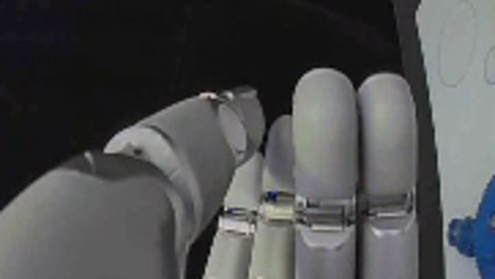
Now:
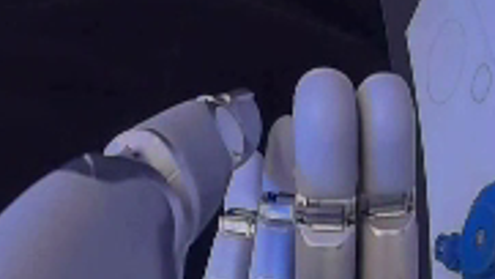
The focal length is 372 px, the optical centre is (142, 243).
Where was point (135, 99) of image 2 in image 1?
[140, 93]
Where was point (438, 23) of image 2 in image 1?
[449, 5]
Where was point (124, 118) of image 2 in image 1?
[128, 114]
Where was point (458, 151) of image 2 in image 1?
[470, 135]
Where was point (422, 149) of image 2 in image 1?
[432, 135]
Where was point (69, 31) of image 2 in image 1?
[75, 23]
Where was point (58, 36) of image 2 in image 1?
[64, 29]
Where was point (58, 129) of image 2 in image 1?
[65, 122]
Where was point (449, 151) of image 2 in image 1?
[461, 135]
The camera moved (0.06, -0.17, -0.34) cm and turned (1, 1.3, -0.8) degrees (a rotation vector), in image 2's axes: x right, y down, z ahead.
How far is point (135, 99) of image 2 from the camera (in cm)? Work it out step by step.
Same point in image 1: (140, 93)
Lens distortion: too large to triangulate
Depth ≈ 72.6 cm
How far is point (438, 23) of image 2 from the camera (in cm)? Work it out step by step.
Same point in image 1: (449, 5)
Lens distortion: too large to triangulate
Depth ≈ 24.2 cm
